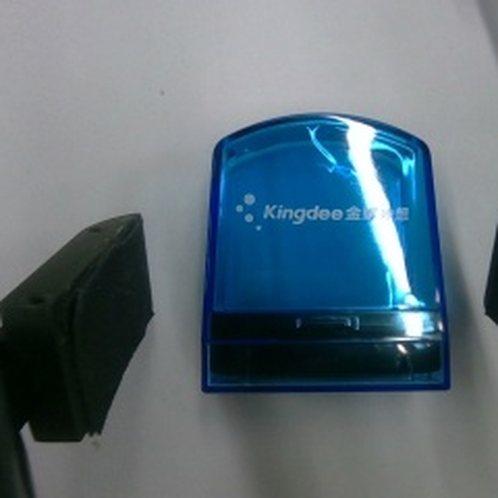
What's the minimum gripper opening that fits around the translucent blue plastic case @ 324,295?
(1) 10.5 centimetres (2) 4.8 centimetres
(2) 4.8 centimetres

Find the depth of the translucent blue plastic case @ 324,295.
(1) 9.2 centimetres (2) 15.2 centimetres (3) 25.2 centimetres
(1) 9.2 centimetres

